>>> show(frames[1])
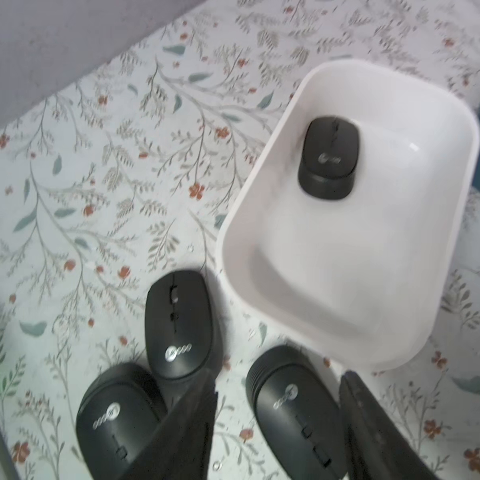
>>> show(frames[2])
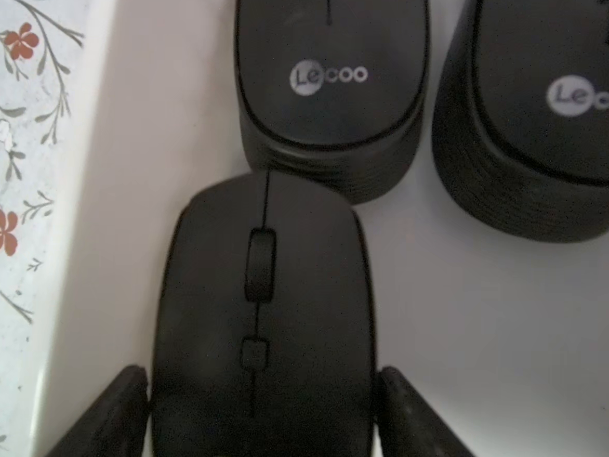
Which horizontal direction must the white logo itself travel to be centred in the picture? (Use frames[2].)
Left.
